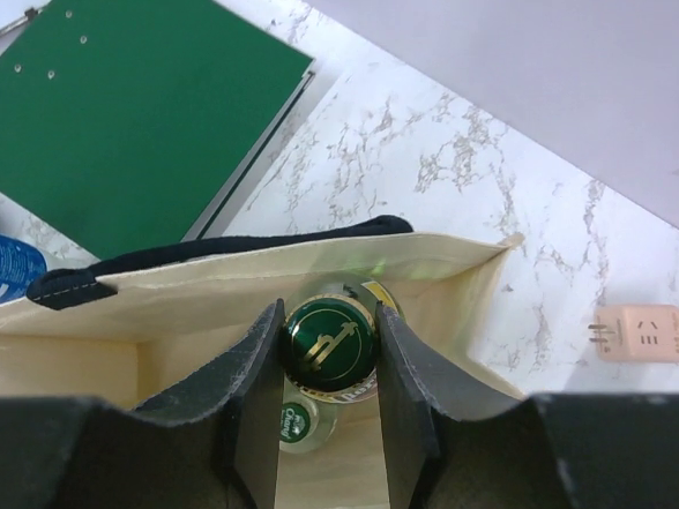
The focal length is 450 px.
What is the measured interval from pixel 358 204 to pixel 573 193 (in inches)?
10.03

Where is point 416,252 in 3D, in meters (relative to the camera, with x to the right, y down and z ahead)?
(0.047, -0.001, 0.275)

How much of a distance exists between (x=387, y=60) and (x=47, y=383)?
0.50 meters

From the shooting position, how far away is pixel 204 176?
1.584 ft

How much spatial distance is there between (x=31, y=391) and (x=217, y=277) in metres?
0.16

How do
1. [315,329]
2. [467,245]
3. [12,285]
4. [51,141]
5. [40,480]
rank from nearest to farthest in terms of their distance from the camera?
[40,480] < [315,329] < [467,245] < [12,285] < [51,141]

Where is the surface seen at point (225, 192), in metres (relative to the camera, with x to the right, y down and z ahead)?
(-0.129, -0.070, 0.510)

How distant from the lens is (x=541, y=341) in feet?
1.62

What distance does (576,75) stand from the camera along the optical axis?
43.1 cm

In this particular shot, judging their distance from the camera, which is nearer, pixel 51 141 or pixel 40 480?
pixel 40 480

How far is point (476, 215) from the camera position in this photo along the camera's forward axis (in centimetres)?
52.5

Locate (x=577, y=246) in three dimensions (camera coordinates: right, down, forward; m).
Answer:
(0.274, -0.009, 0.517)

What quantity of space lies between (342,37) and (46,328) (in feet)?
1.56

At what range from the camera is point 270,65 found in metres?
0.51

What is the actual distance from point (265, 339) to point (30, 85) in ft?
1.72

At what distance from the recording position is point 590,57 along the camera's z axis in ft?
1.33

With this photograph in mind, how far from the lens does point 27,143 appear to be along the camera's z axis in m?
0.47

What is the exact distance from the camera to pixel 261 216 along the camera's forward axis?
52.2 centimetres

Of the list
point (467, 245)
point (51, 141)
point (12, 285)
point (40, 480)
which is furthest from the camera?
point (51, 141)

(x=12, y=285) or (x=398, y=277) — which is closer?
(x=398, y=277)

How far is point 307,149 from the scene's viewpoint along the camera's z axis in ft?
1.78

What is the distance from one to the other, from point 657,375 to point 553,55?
13.96 inches
